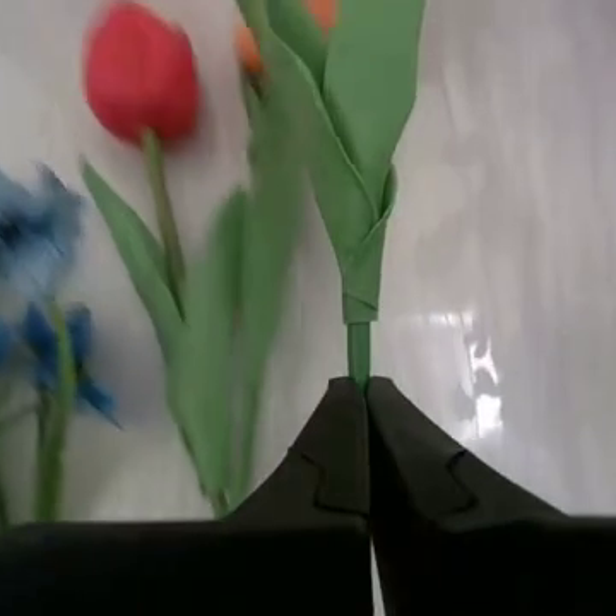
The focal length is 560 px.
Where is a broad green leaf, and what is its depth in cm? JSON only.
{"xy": [375, 35], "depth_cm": 11.0}
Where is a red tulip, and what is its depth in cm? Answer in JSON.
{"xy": [139, 59], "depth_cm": 16.9}
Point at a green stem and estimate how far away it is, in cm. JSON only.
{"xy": [151, 144], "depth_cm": 17.8}
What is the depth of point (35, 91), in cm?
20.1
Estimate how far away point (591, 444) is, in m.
0.164
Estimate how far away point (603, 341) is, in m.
0.170
